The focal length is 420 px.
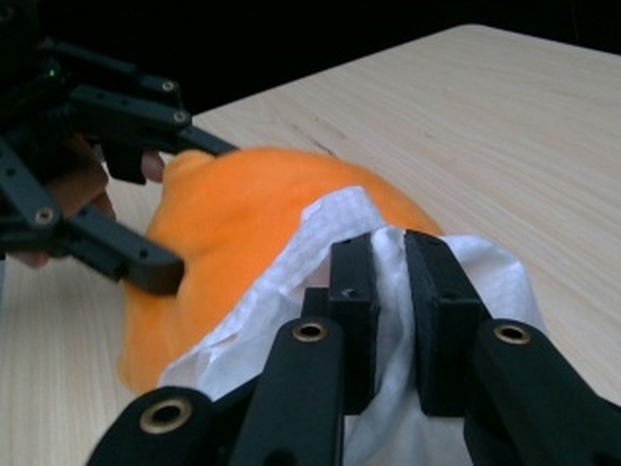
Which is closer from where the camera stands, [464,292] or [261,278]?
[464,292]

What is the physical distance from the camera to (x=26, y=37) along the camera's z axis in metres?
0.18

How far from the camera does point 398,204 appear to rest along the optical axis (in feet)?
0.41

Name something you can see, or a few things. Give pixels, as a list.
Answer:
- crumpled white wipe (476, 282)

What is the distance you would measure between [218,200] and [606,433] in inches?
4.50

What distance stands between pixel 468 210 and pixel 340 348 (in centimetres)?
24.1

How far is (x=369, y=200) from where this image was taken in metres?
0.12

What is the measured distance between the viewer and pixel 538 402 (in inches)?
1.97

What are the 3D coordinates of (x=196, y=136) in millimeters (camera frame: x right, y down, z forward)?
(-48, -41, 183)

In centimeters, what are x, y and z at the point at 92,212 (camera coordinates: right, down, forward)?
(-7.3, -0.7, 14.8)

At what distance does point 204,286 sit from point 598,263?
220 millimetres

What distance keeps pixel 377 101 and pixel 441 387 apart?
0.41 meters

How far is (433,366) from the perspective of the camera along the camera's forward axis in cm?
7.2

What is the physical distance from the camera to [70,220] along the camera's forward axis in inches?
5.75

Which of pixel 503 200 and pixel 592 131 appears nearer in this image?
pixel 503 200

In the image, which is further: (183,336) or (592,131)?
(592,131)

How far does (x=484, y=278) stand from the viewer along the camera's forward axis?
9.6 cm

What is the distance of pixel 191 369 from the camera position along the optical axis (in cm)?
9.4
